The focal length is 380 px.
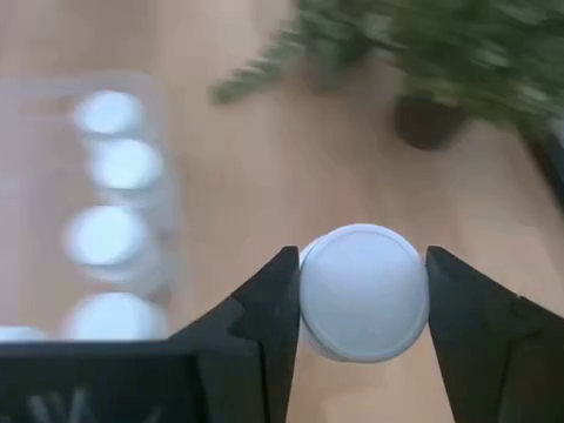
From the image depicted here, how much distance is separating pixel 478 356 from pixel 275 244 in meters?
0.23

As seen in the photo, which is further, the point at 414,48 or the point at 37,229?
the point at 37,229

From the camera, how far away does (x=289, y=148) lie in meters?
0.34

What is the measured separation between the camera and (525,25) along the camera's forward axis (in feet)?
0.59

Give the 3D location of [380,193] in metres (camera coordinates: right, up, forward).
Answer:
(0.084, 0.016, 0.319)

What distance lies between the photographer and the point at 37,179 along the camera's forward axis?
314 mm

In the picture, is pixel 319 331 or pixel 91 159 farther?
pixel 91 159

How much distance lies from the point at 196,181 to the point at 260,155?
5.7 cm

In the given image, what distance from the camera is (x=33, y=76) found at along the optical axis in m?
0.36

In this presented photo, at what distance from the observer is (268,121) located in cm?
34.8

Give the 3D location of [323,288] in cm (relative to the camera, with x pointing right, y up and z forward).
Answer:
(1.0, -1.9, 9.2)

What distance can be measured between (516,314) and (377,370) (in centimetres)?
21.4

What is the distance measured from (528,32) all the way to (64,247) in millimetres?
324

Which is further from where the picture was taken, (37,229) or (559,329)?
(37,229)

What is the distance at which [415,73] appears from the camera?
0.688 ft

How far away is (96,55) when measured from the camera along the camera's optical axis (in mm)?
374

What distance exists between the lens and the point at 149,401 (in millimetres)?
38
